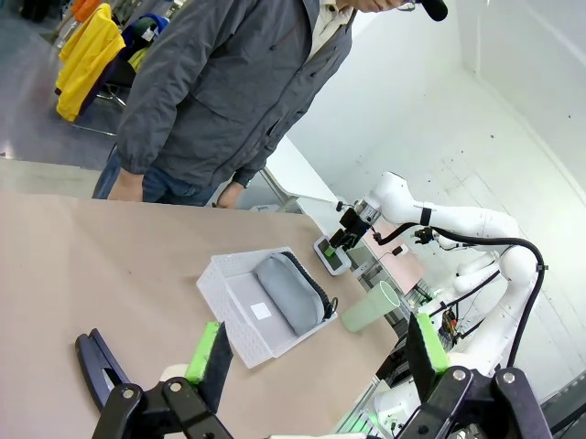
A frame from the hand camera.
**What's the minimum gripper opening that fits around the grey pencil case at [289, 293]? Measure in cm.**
9.9 cm

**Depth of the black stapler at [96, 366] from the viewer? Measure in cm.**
33.9 cm

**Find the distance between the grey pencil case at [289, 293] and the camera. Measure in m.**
0.699 m

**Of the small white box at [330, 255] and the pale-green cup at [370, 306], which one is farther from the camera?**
the small white box

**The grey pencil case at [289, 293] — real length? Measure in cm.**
18.9 cm

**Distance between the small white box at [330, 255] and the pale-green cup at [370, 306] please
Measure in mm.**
250 mm

